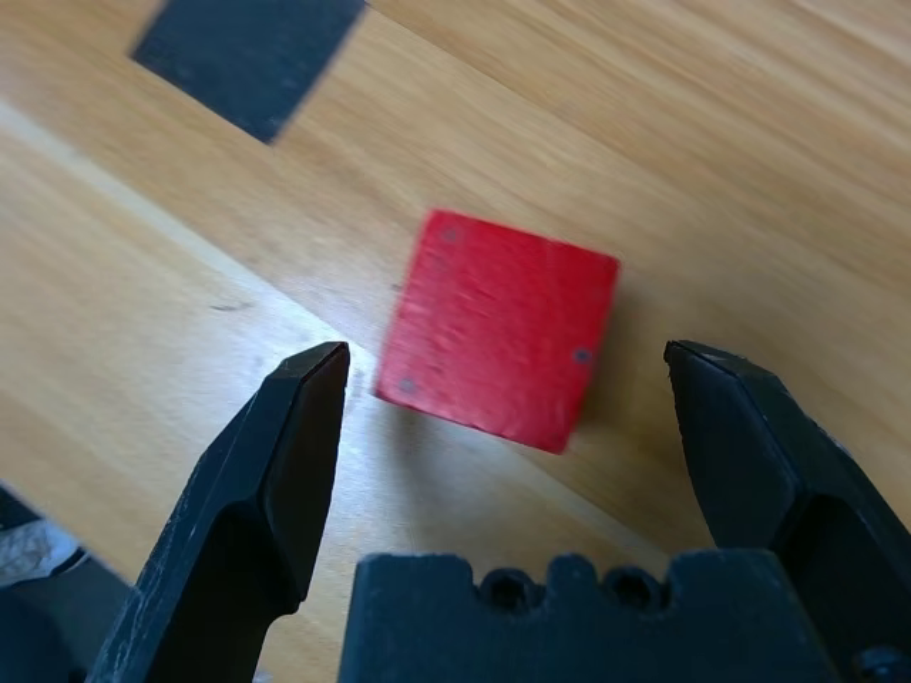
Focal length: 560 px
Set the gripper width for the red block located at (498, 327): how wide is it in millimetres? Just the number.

40

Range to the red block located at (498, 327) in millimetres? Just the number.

109

